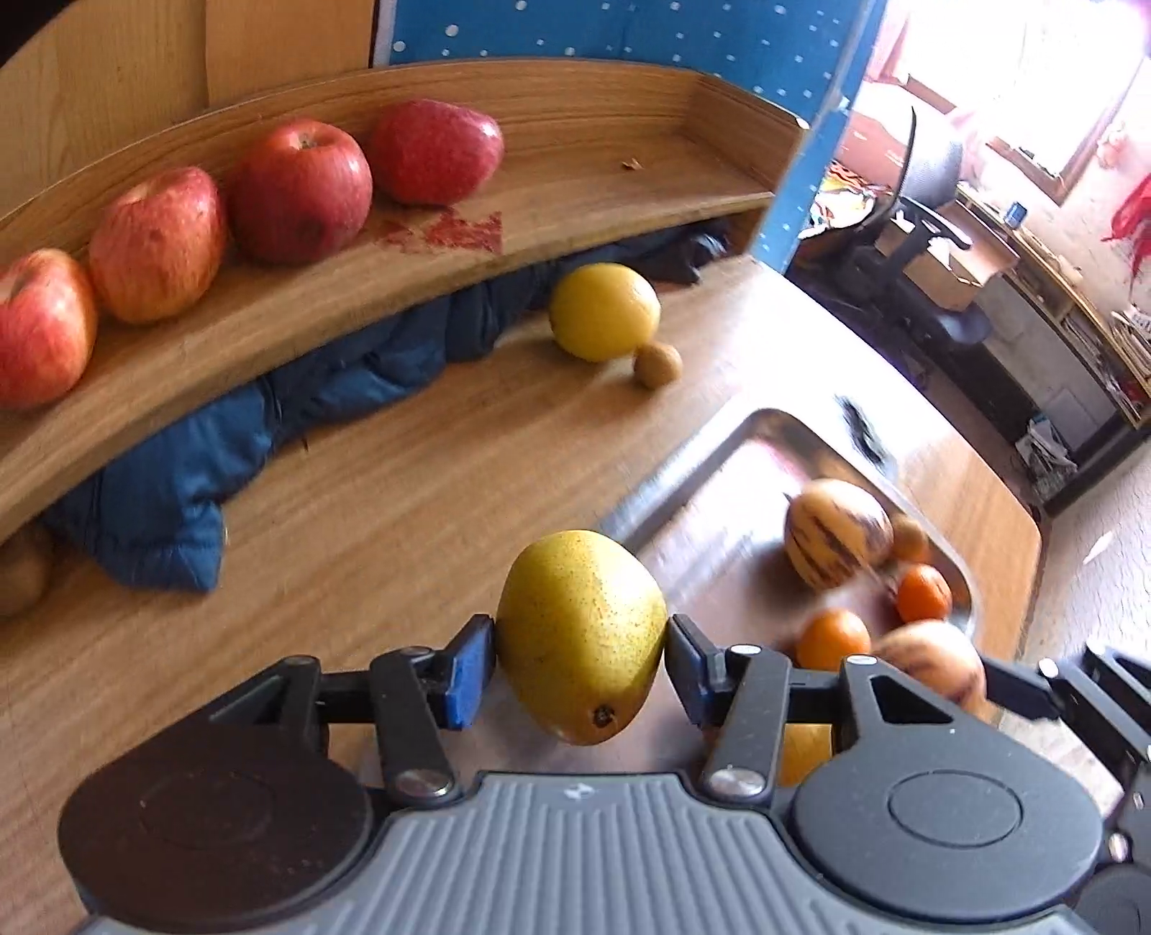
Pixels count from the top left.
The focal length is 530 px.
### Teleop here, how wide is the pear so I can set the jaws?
4.4 cm.

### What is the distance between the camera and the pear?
12.3 cm.

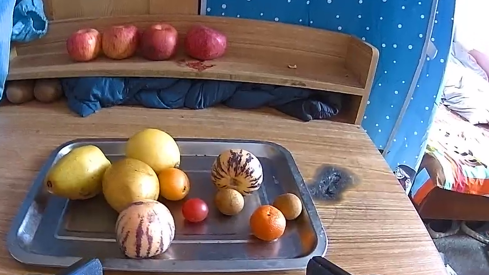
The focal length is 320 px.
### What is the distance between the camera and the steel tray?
29.0 cm.

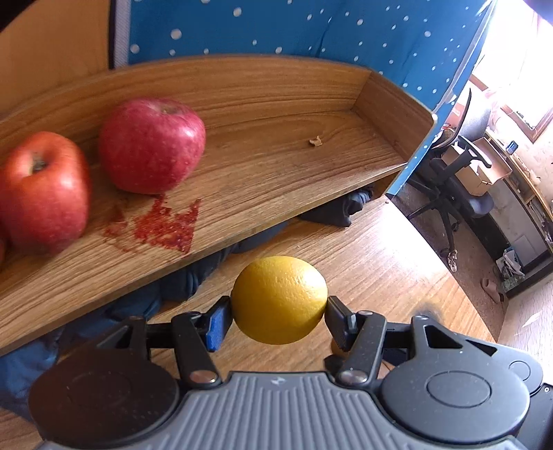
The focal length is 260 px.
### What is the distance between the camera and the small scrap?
23.2 cm.

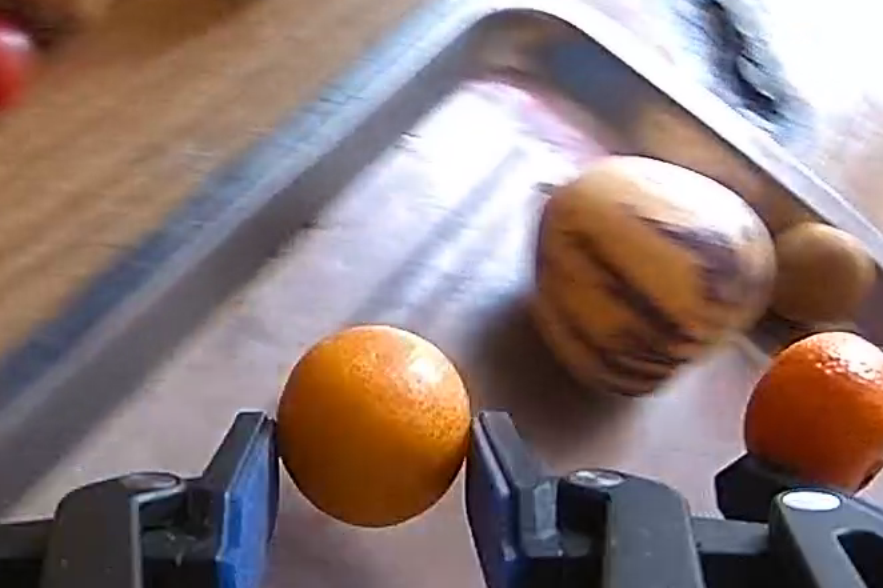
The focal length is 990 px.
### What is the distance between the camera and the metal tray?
23.7 cm.

